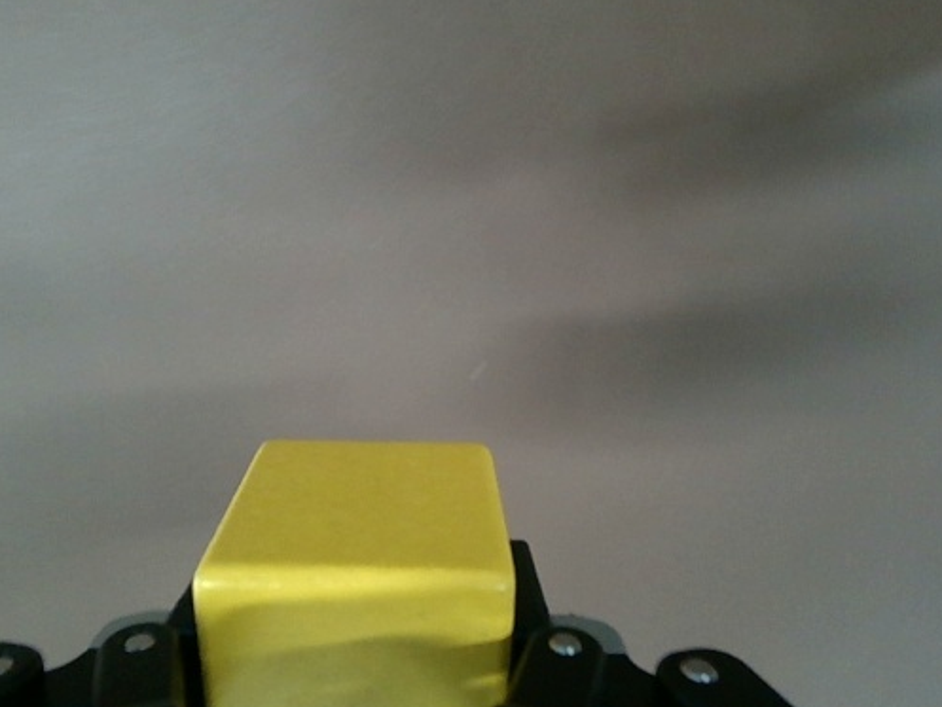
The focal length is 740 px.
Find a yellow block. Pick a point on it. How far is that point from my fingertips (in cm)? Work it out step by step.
Where the fingertips would meet: pixel (377, 580), depth: about 16.4 cm
Yellow block: pixel (355, 575), depth: about 11.2 cm
Ahead = object depth - fingertip depth = 11.2 - 16.4 = -5.2 cm
Right of the fingertips: about 0.0 cm
Down from the fingertips: about -2.0 cm
Straight-line distance = sqrt(ahead^2 + right^2 + down^2) = sqrt((-5.2)^2 + 0.0^2 + (-2.0)^2) = 5.6 cm
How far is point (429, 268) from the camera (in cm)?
29.3
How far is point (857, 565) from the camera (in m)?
0.32
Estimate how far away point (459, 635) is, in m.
0.11
